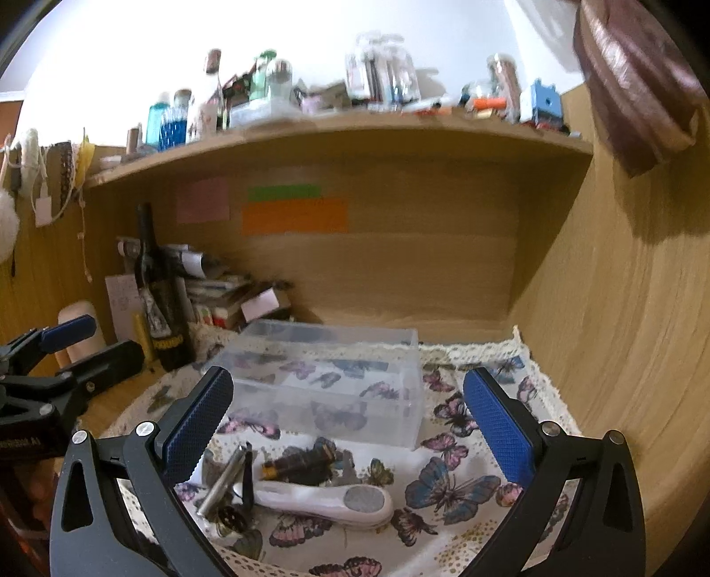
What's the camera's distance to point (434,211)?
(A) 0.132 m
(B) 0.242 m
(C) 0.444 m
C

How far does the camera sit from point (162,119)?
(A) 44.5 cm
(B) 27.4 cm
B

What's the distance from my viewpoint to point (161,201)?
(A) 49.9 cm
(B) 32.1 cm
A

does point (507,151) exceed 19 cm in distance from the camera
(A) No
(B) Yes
B

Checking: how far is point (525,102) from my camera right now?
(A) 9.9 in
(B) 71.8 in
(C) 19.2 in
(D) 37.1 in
A

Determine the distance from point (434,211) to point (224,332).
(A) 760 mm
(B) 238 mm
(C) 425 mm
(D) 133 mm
C

